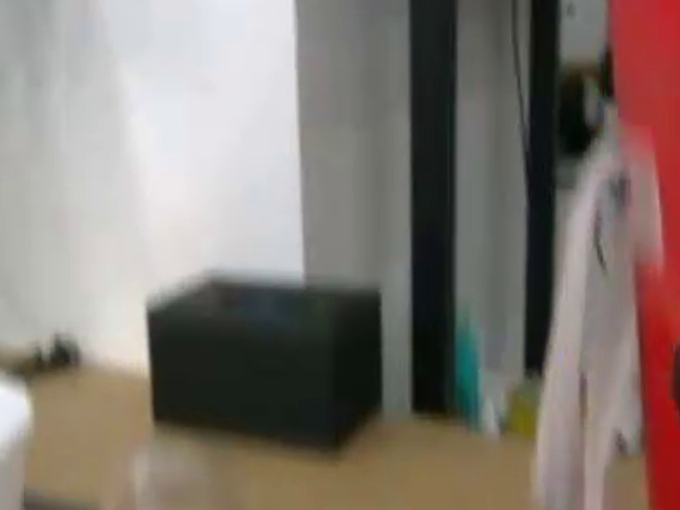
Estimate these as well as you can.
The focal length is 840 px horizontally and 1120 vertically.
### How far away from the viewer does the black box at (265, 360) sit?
0.778 meters

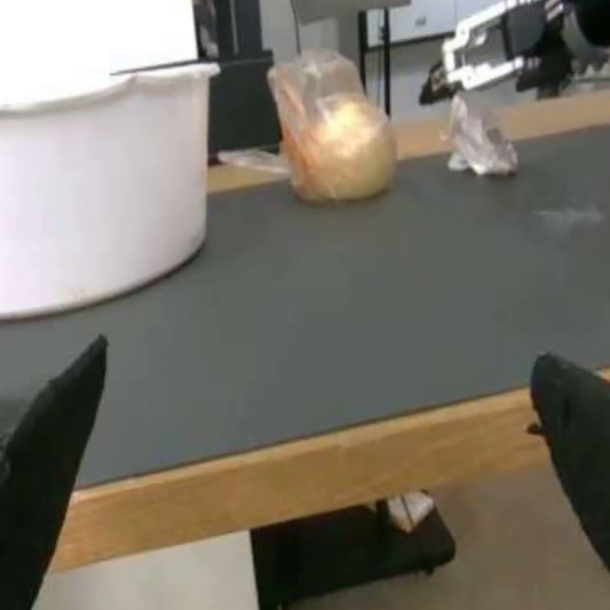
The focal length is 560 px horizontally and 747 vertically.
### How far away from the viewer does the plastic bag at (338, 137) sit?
0.436 meters

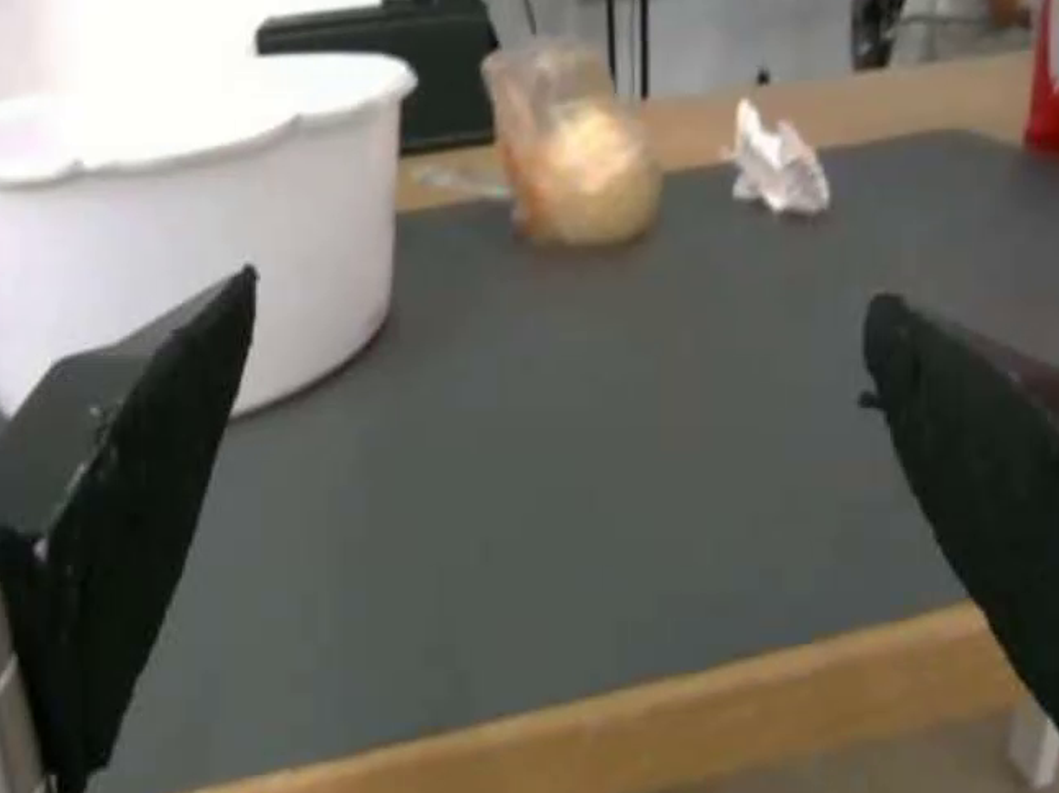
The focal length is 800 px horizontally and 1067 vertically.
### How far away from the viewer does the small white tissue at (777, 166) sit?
0.475 meters

